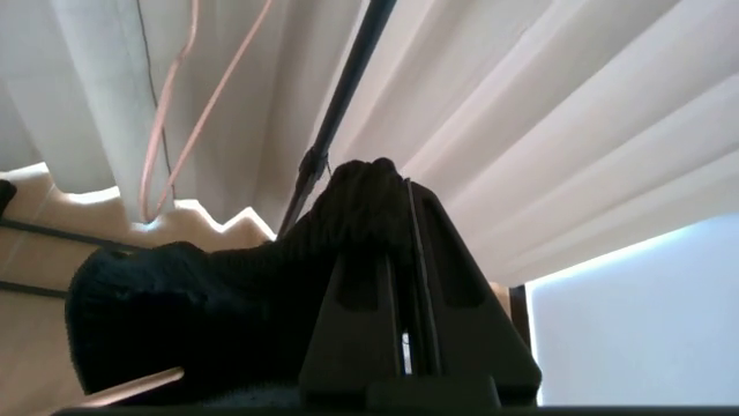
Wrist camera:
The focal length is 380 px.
- What's the depth of the spot at (x=495, y=87) in this frame, in cm?
= 64.1
- Is the spot at (x=588, y=326) or is the spot at (x=716, y=132) the farther one from the camera?
= spot at (x=588, y=326)
- what is distance between the spot at (x=671, y=244) and the spot at (x=495, y=87)
[cm]
= 79.2
- Identify whichever of the spot at (x=671, y=244) and the spot at (x=269, y=94) lies farther from the camera.
= spot at (x=671, y=244)
- Checking: how far is the spot at (x=680, y=394) from my camera right now, in cm?
= 93.1
- Let me know the depth of the spot at (x=708, y=388). [cm]
= 88.6
- Taking depth into account, what's the distance between the spot at (x=680, y=394) and the spot at (x=716, y=132), in cm?
= 69.6
